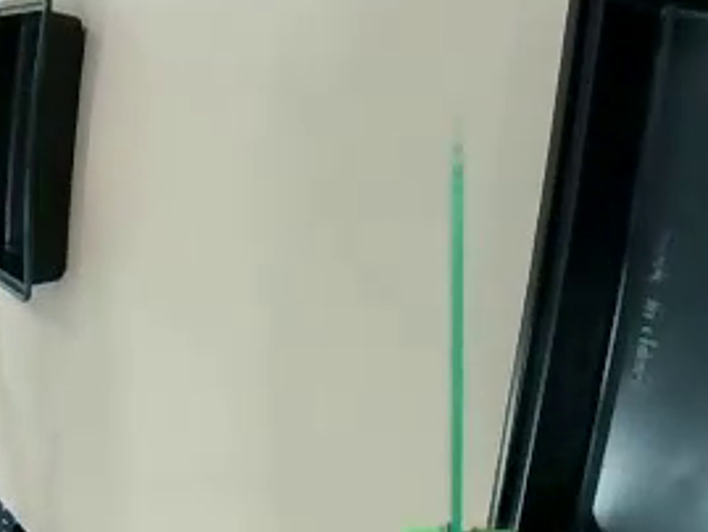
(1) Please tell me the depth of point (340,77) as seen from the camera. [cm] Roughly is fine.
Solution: 37 cm.
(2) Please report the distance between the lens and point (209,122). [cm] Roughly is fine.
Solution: 45 cm.
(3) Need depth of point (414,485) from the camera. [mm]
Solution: 342 mm.
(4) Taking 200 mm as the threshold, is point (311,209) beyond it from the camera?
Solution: Yes.
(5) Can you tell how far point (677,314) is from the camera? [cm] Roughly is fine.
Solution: 25 cm.
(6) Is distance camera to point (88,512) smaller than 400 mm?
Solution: No.
